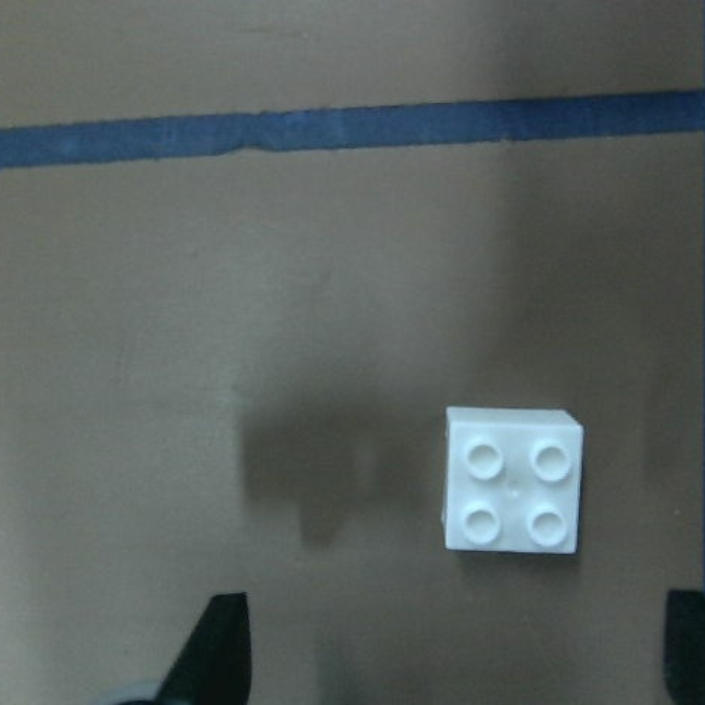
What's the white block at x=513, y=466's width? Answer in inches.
Roughly 1.3 in.

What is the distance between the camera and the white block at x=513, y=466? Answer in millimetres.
Roughly 168 mm.

